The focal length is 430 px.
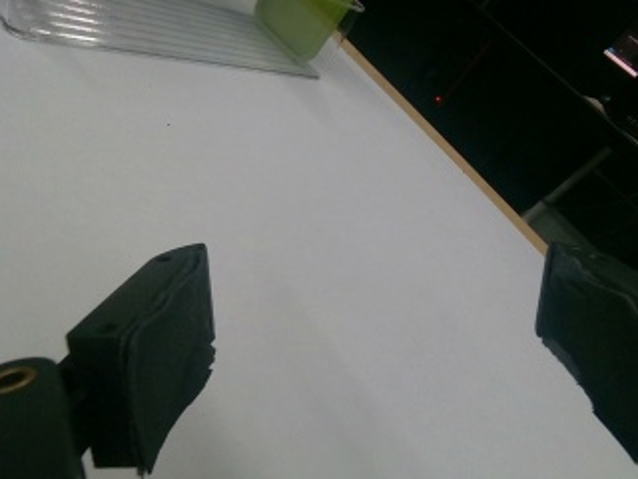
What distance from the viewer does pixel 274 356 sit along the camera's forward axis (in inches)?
7.24

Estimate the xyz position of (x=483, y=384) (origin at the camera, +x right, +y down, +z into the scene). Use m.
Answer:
(0.094, 0.083, 0.243)

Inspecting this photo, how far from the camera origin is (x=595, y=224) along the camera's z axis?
1601 millimetres

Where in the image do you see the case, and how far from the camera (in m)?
(302, 20), 0.379 m

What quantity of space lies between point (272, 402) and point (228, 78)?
0.239 meters

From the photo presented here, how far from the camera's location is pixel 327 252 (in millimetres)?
249

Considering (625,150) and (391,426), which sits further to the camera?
(625,150)

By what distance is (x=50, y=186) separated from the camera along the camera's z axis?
0.182 m

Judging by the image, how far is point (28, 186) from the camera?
17.7cm

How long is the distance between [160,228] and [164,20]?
0.198 meters

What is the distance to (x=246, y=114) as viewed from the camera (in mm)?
301

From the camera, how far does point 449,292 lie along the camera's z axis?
11.33 inches

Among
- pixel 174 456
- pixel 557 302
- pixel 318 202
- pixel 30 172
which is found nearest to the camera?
pixel 557 302

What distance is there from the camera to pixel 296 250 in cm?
23.5

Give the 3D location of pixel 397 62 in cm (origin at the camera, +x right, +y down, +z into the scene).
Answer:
(27.6, -61.4, 149.3)

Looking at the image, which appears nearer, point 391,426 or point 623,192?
point 391,426

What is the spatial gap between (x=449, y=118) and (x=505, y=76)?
0.925 feet

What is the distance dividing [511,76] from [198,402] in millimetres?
1808

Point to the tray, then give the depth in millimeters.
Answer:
[156,30], 304 millimeters
